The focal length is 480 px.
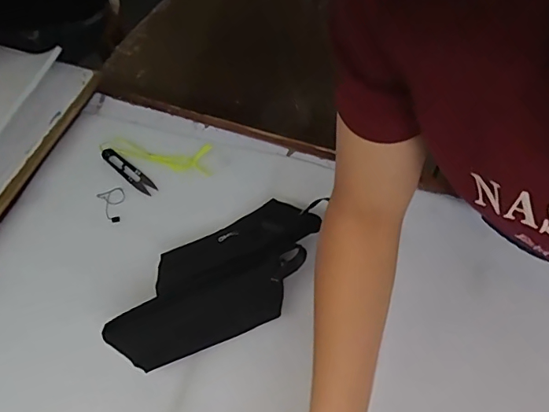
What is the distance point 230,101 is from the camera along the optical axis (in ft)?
5.211

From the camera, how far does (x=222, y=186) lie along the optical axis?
667 mm

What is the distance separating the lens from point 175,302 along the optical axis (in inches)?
19.41

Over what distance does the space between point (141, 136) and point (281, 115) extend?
2.975ft

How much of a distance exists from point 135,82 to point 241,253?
74.5 cm

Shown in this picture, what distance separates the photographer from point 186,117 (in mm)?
713

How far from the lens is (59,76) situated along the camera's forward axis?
0.692 m

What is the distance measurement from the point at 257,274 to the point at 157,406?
0.183 meters

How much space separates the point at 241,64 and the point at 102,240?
103.6cm

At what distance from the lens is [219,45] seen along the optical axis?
1.381 meters

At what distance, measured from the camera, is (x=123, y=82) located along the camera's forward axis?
109.2cm

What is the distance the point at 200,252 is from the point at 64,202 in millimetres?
224

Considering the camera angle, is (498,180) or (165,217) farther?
(165,217)

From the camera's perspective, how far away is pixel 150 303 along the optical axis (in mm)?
494

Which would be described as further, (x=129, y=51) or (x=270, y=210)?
(x=129, y=51)

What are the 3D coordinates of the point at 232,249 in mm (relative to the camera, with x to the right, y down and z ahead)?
(-47, 49, 541)

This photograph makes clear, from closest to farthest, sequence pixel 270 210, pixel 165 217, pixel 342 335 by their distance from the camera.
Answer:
pixel 342 335
pixel 270 210
pixel 165 217

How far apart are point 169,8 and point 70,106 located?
1.714ft

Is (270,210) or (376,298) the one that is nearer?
(376,298)

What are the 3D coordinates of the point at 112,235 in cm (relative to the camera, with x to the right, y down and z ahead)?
(-21.6, 3.9, 63.4)

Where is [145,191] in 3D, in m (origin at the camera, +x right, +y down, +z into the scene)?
(-0.177, -0.020, 0.652)

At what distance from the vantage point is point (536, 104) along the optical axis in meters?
0.235

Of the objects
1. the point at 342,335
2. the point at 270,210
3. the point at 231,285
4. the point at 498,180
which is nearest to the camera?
the point at 498,180
